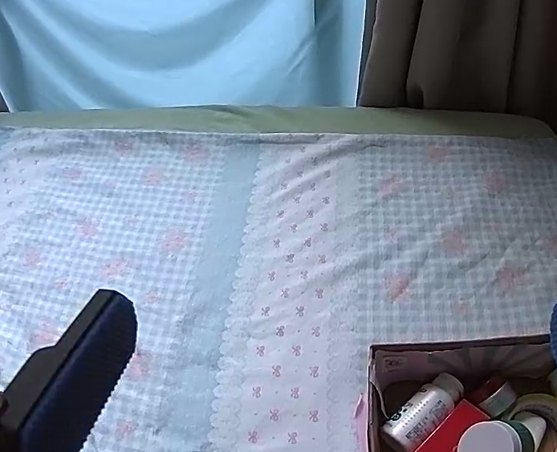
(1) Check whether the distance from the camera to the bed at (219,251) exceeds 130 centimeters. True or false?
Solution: False.
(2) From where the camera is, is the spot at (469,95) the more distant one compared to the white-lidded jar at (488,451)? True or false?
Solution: True.
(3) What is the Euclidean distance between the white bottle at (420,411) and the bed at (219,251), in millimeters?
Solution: Best guess: 391 millimeters.
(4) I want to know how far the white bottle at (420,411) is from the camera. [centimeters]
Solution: Its depth is about 51.3 centimeters.
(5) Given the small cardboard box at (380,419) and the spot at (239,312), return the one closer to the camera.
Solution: The closer one is the small cardboard box at (380,419).
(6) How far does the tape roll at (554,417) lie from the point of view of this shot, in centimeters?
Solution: That's 49.5 centimeters.
